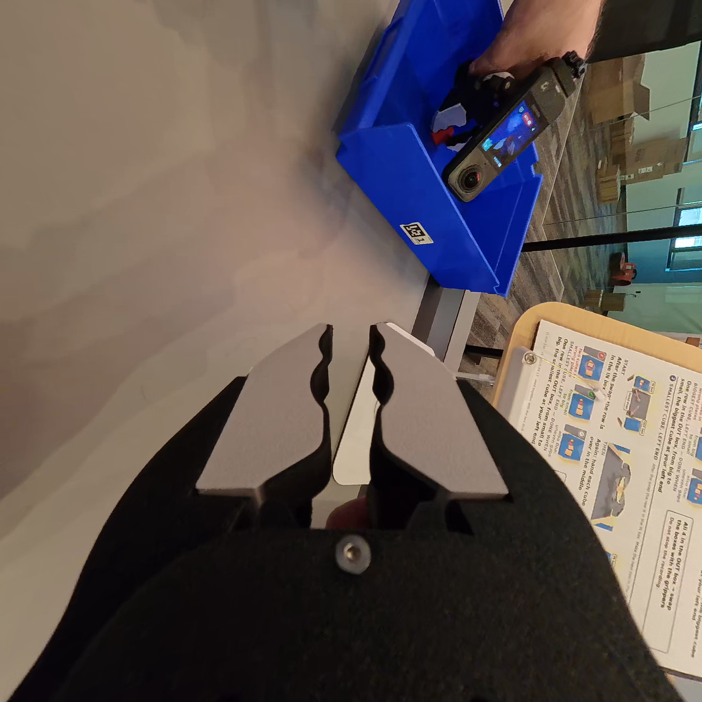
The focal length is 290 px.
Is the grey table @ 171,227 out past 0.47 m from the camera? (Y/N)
N
